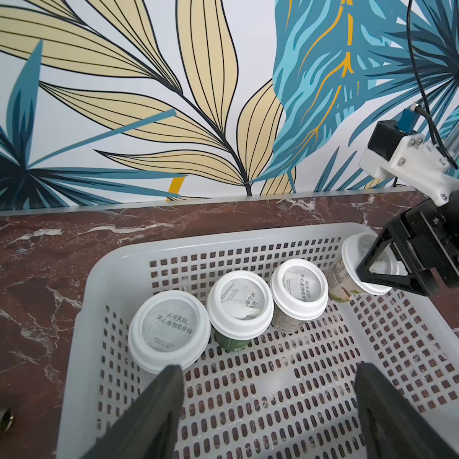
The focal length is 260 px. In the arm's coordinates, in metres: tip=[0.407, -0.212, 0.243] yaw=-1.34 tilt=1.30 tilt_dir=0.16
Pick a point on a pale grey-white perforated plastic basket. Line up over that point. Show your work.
Pale grey-white perforated plastic basket: at (270, 397)
Spot straight below the gripper: below the picture
Error right in the picture ≈ 0.060 m
Error up in the picture ≈ 0.056 m
Picture right, in the arm's axes = (cos(yaw), sin(yaw)) = (cos(-1.34), sin(-1.34)) = (0.229, -0.973)
Picture up, in the arm's axes = (-sin(yaw), cos(yaw)) = (0.973, 0.229)
Move = error right × picture right + error up × picture up = 0.060 × (0.229, -0.973) + 0.056 × (0.973, 0.229) = (0.068, -0.046) m
New position = tip + move = (0.407, -0.212) + (0.068, -0.046) = (0.475, -0.258) m
Distance to move = √(0.068² + (-0.046)²) = 0.082 m
Lined up already (within 0.02 m)? 0.082 ≥ 0.02, so no
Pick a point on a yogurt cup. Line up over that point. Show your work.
Yogurt cup: at (298, 282)
Spot straight below the gripper: below the picture
Error right in the picture ≈ 0.076 m
Error up in the picture ≈ 0.153 m
Picture right, in the arm's axes = (cos(yaw), sin(yaw)) = (cos(-1.34), sin(-1.34)) = (0.229, -0.973)
Picture up, in the arm's axes = (-sin(yaw), cos(yaw)) = (0.973, 0.229)
Move = error right × picture right + error up × picture up = 0.076 × (0.229, -0.973) + 0.153 × (0.973, 0.229) = (0.166, -0.039) m
New position = tip + move = (0.407, -0.212) + (0.166, -0.039) = (0.573, -0.251) m
Distance to move = √(0.166² + (-0.039)²) = 0.171 m
Lined up already (within 0.02 m)? 0.171 ≥ 0.02, so no
